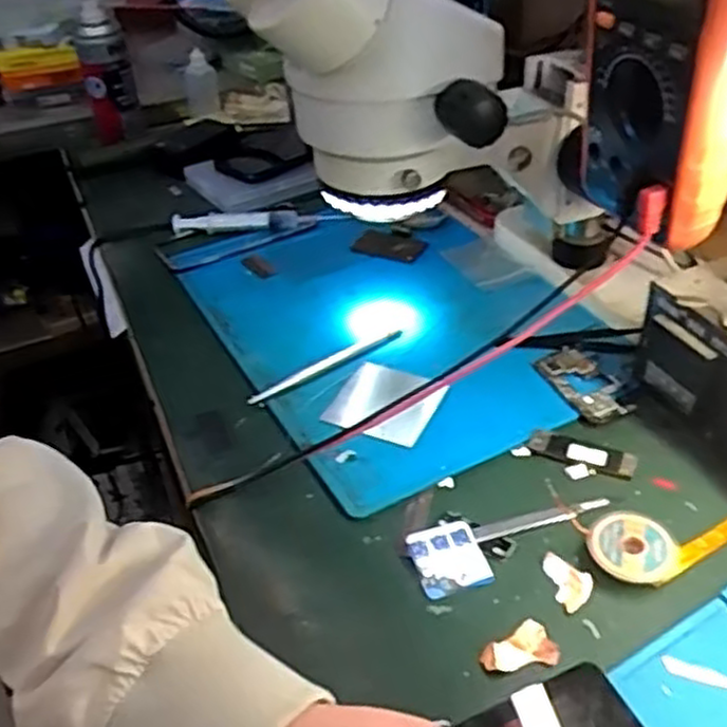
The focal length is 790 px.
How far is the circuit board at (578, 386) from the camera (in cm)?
53.7
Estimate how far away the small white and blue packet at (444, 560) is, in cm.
43.2
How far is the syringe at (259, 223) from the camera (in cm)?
74.0
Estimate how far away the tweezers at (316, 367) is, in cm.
56.6
